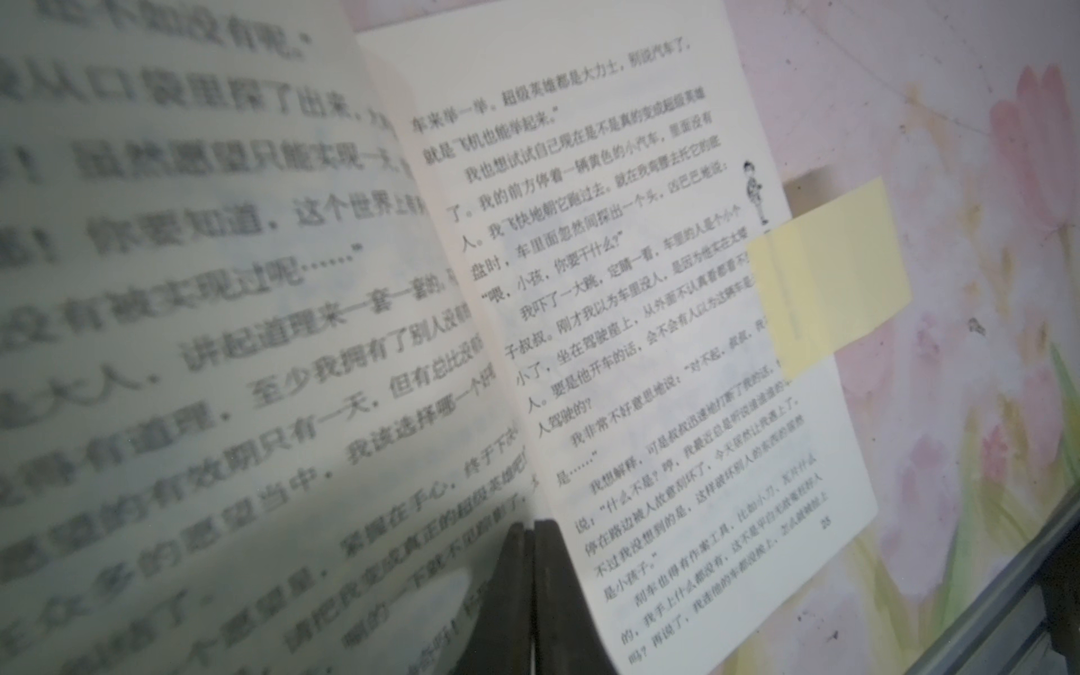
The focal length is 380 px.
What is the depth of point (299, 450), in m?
0.073
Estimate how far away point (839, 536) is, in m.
0.149
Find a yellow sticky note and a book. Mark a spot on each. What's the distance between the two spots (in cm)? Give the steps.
Yellow sticky note: pixel (827, 263), depth ~ 14.2 cm
Book: pixel (384, 315), depth ~ 8.2 cm
Offset in the image plane ~ 14.4 cm
Depth offset = 14.2 - 8.2 = 6.0 cm
Straight-line distance = sqrt(offset in the image plane**2 + depth offset**2) = sqrt(14.4**2 + 6.0**2) = 15.6 cm
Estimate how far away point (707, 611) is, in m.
0.128
